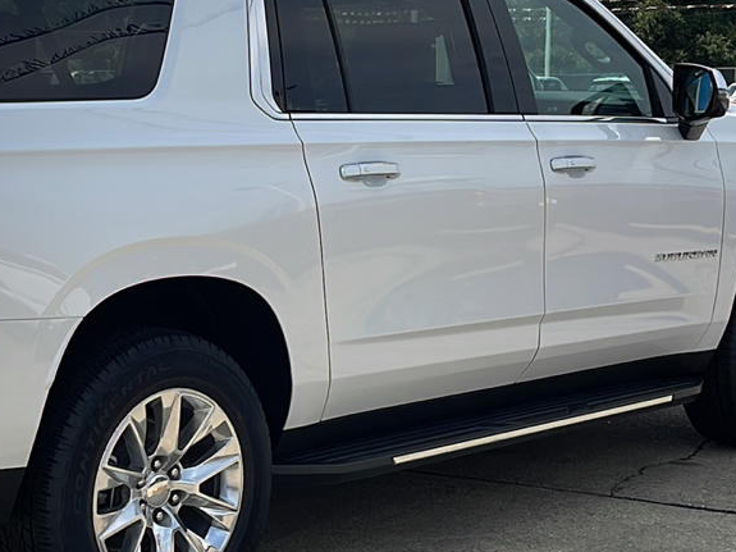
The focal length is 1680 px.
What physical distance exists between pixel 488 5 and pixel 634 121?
0.80 m

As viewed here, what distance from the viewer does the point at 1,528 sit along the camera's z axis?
13.5ft

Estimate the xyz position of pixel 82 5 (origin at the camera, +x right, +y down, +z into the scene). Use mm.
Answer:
(-743, -704, 4330)

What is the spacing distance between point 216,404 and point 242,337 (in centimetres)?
35

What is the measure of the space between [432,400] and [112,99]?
158cm

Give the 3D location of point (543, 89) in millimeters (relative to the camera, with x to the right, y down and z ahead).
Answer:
(592, -635, 5764)

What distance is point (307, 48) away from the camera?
4.92 m

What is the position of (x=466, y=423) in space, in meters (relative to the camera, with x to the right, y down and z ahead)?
(0.31, 0.47, 5.38)

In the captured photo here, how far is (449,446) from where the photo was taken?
511cm

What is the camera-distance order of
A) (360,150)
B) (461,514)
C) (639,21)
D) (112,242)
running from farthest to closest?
1. (639,21)
2. (461,514)
3. (360,150)
4. (112,242)

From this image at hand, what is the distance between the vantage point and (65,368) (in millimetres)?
4185

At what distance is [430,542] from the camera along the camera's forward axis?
18.0 ft

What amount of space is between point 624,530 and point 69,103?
252 centimetres

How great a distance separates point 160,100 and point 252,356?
84cm

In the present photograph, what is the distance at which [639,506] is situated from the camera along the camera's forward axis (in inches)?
235

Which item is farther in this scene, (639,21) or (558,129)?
(639,21)

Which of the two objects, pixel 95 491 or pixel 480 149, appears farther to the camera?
pixel 480 149

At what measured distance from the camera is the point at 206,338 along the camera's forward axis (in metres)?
4.72

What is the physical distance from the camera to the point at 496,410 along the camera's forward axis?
5.59 m

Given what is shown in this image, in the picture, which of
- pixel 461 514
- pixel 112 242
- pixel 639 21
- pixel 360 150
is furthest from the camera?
pixel 639 21

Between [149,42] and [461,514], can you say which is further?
[461,514]

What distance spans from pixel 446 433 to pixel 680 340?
1.46m

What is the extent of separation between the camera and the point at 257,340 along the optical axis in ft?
15.7
